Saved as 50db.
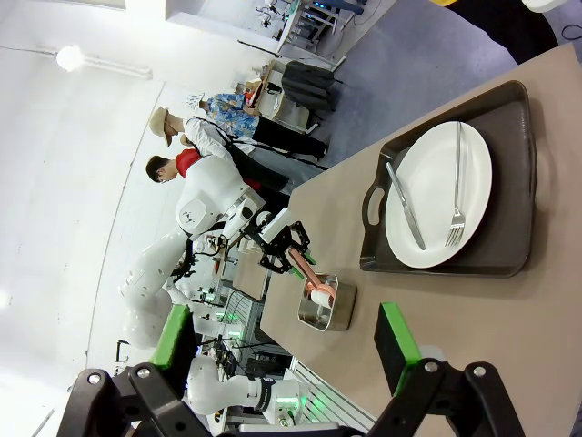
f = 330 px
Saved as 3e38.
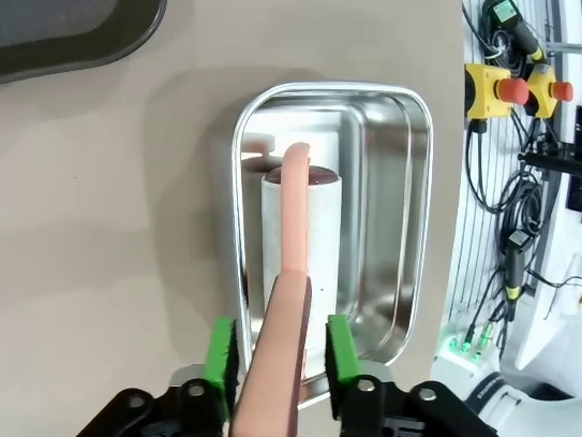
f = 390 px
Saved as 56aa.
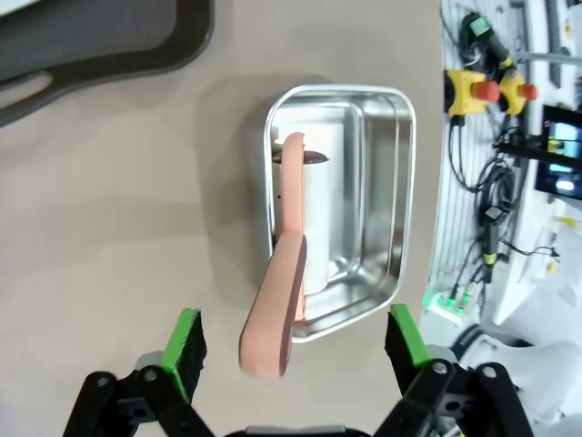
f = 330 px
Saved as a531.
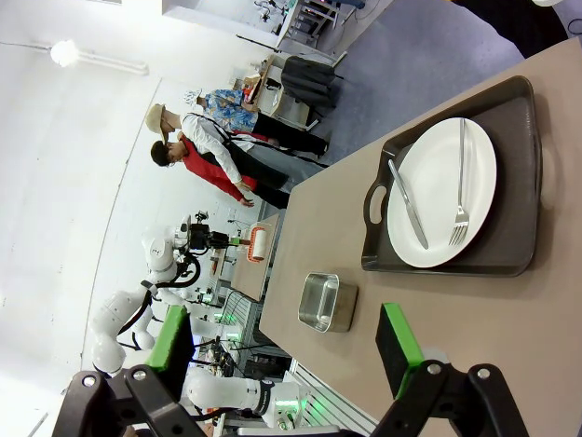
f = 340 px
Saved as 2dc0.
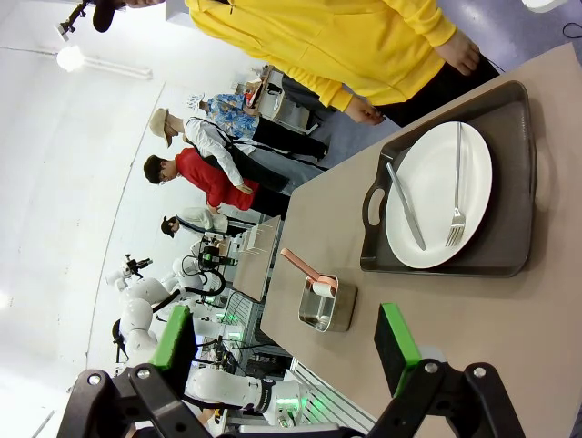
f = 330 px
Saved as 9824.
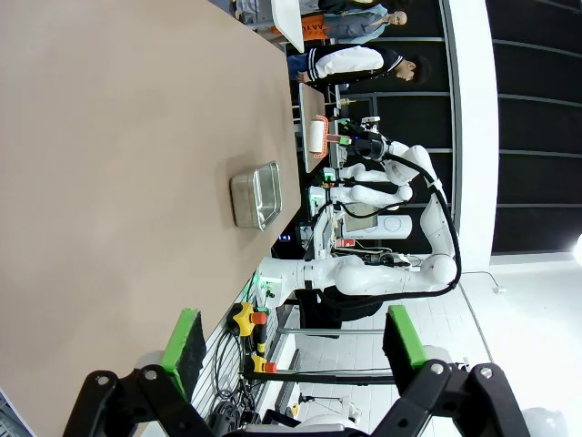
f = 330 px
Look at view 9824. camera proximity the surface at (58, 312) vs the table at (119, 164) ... surface at (58, 312)
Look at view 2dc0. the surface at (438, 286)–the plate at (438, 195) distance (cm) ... 15
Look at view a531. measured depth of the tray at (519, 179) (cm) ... 39
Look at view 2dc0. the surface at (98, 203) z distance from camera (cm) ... 395
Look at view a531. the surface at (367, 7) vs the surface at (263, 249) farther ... surface at (367, 7)
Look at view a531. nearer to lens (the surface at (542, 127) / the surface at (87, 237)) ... surface at (542, 127)
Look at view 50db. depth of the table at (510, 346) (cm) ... 32
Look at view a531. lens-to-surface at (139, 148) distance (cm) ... 414
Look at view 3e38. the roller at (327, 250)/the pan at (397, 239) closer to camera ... roller
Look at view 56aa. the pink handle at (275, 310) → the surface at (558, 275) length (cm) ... 127
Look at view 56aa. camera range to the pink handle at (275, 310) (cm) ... 13
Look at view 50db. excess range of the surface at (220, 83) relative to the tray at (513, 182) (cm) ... 402
